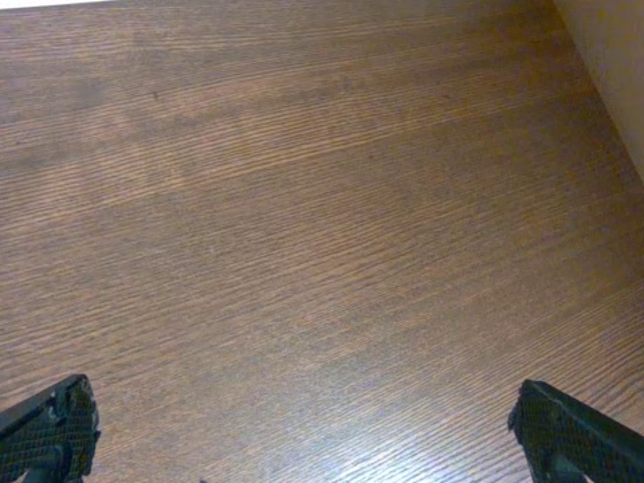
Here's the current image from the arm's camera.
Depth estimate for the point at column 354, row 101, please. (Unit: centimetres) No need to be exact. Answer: About 36 centimetres
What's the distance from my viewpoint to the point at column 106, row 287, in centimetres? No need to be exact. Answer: About 26 centimetres
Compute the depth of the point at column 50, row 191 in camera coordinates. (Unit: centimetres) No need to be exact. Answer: About 26 centimetres
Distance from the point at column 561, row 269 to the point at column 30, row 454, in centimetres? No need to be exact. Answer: About 40 centimetres
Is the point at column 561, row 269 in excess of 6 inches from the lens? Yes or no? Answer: Yes
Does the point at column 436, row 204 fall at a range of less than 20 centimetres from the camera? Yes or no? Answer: No
